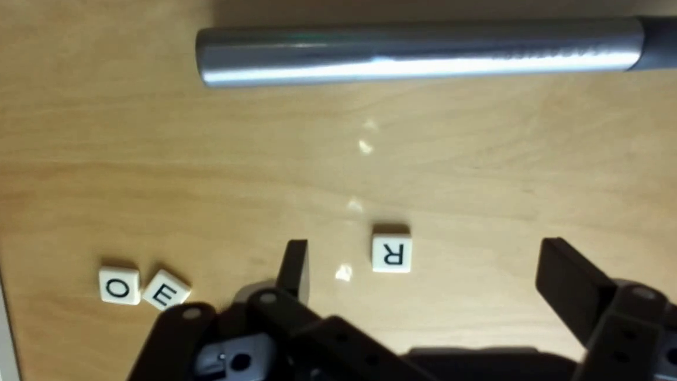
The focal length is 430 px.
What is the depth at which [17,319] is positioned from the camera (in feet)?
0.743

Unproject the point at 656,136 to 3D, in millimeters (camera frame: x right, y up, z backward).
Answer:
(134, 23, -179)

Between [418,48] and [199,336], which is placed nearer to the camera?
[199,336]

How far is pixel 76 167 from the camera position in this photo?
0.196m

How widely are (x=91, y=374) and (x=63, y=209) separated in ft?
0.320

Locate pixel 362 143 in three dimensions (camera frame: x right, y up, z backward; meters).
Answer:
(0.011, 0.020, -0.187)

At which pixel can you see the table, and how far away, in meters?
[465, 163], 0.187 meters

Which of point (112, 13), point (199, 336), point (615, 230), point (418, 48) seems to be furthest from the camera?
point (615, 230)

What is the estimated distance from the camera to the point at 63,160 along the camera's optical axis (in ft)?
0.642

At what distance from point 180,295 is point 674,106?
0.235 meters

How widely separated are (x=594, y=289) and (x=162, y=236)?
17.9cm

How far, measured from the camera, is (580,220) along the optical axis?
19.3cm

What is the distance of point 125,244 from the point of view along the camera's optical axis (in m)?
0.208

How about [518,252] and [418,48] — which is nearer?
[418,48]

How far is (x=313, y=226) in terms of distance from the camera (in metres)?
0.201

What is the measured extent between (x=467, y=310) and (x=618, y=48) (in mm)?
130

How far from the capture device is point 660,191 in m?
0.187

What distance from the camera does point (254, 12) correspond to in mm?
170
